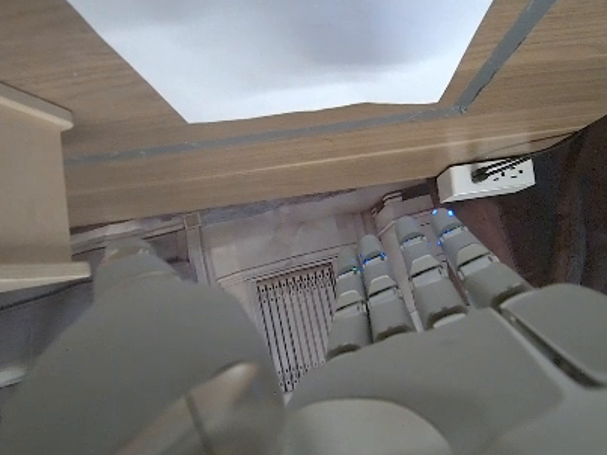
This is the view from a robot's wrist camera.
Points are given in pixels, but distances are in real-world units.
| range pixel <146, 76> to pixel <36, 5> | 62 mm. |
| real distance pixel <134, 184> to pixel <431, 73> | 369 mm. |
| sensor-to-pixel <318, 244> distance | 613 mm. |
| pixel <198, 208> distance from viewpoint | 612 mm. |
| depth to pixel <36, 5> | 180 mm. |
| farthest of pixel <431, 73> and pixel <134, 184> | Pixel <134, 184>. |
